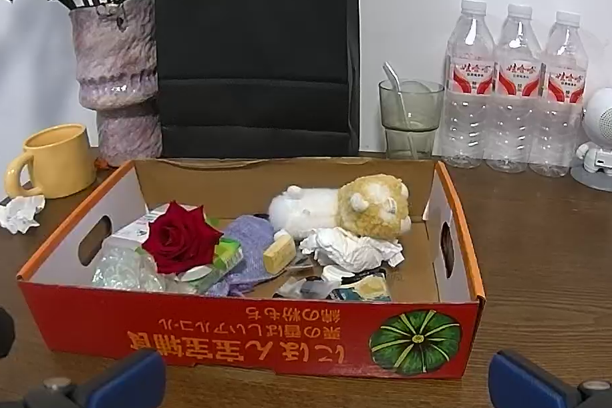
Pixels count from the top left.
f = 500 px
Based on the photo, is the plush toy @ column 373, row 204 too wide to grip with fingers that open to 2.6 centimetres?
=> yes
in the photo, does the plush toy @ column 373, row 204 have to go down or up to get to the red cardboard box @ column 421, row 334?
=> down
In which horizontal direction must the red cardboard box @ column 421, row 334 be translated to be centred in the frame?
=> left
